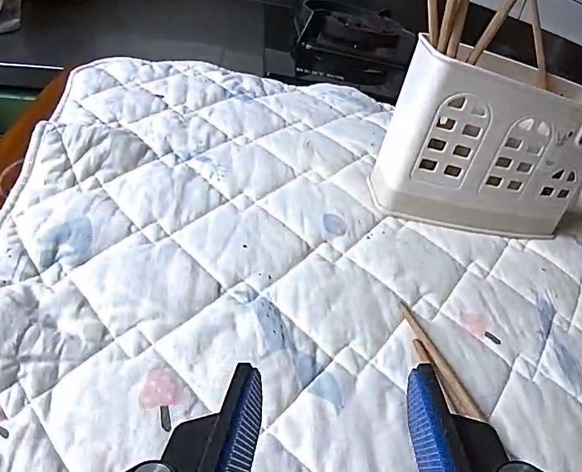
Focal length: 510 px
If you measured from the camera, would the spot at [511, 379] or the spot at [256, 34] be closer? The spot at [511, 379].
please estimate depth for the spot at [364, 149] About 504 millimeters.
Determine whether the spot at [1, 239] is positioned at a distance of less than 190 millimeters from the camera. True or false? False.
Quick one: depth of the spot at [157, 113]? About 478 millimeters.
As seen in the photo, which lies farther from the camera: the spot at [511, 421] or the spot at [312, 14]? The spot at [312, 14].
